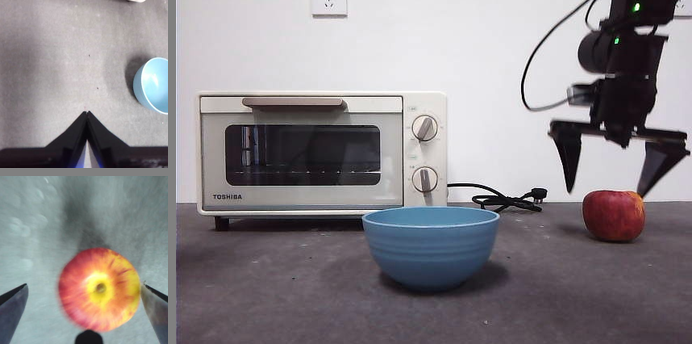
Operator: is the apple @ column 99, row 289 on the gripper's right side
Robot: yes
